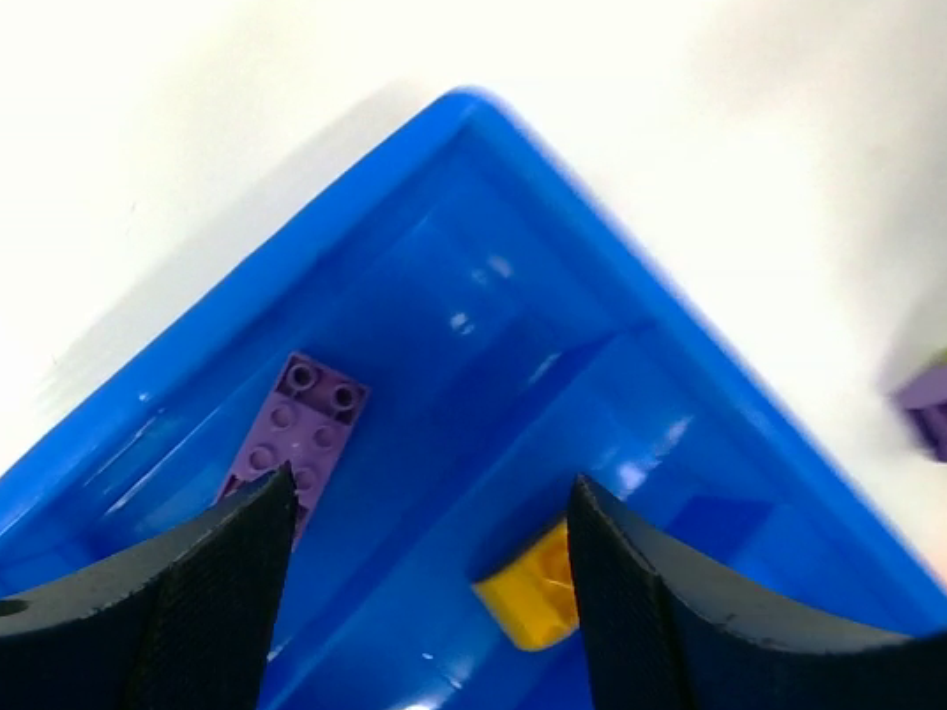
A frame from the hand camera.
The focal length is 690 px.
### To place the yellow lego at x=530, y=596 at the purple lego at x=306, y=419, which direction across the image would it travel, left or right?
left

### In image coordinates, must the yellow lego at x=530, y=596 move up or down to reach the purple lego at x=306, y=419?
up

